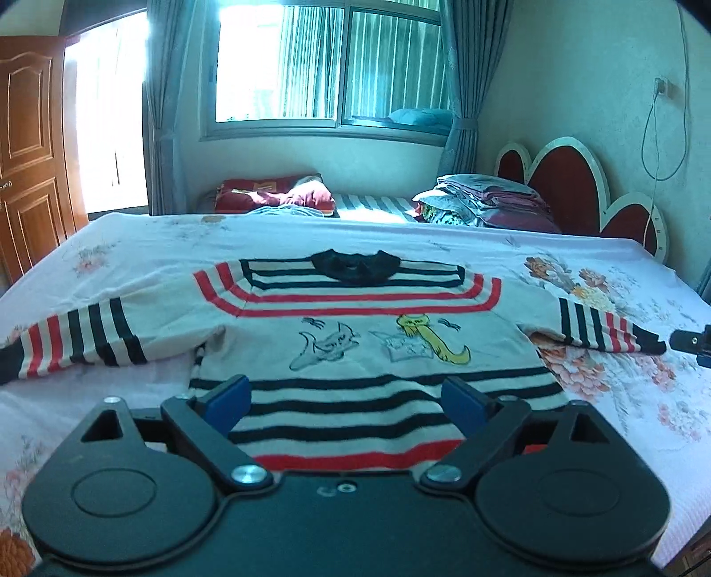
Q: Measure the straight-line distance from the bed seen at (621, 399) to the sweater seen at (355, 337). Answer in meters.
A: 0.40
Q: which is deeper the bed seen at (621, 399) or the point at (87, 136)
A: point at (87, 136)
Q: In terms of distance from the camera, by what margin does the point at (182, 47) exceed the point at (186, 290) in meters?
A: 0.87
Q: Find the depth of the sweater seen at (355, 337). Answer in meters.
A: 0.43
